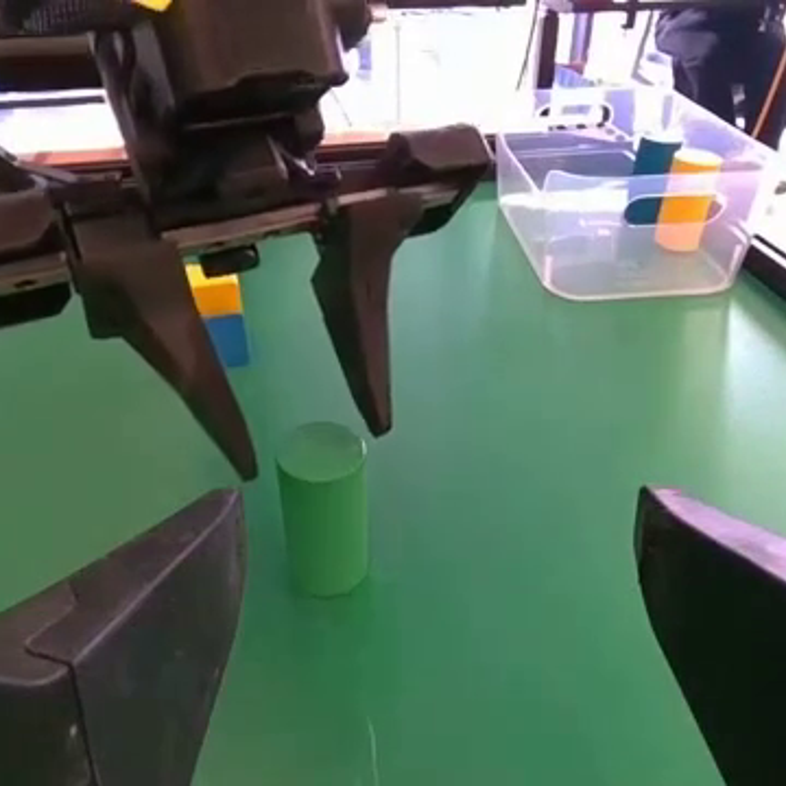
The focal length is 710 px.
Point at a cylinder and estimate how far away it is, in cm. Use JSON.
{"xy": [322, 507], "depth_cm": 23.4}
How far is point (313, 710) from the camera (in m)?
0.227
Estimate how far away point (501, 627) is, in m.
0.252
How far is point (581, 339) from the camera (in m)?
0.408
